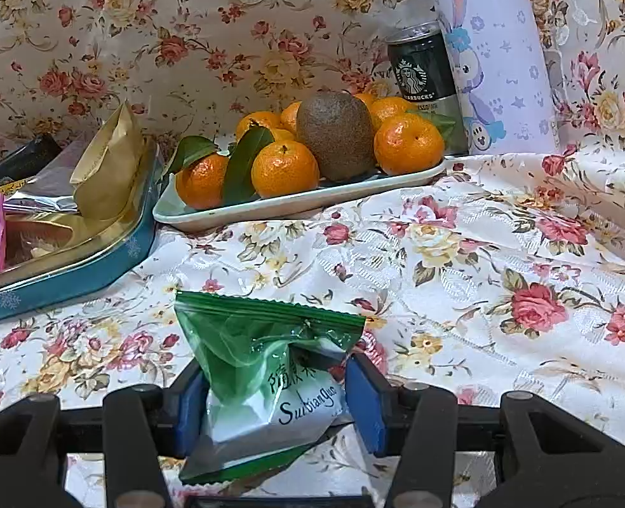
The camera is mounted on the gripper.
[request] At what distance from the camera does the point at (x=438, y=273) appear?
A. 29.1 centimeters B. 20.6 centimeters
[reply] B. 20.6 centimeters
[request] What's the range from the camera to the point at (x=162, y=147)?
A. 82.5 centimeters B. 357.0 centimeters C. 39.7 centimeters D. 171.6 centimeters
[reply] C. 39.7 centimeters
[request] Camera distance of the point at (x=112, y=30)?
A. 75.8 centimeters B. 49.0 centimeters C. 31.6 centimeters
[reply] C. 31.6 centimeters
